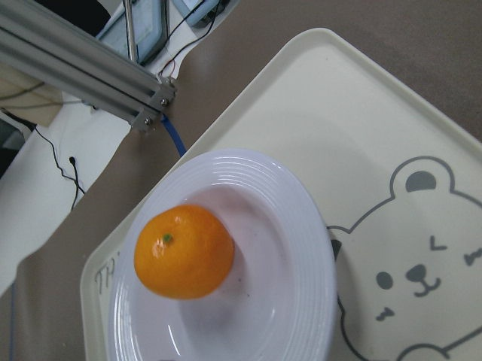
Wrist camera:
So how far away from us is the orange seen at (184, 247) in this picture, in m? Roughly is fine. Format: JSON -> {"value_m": 0.22}
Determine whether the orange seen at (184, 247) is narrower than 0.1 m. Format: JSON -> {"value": true}
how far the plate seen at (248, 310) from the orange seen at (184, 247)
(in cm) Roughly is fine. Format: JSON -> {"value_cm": 7}
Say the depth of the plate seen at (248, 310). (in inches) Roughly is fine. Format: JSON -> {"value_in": 10}
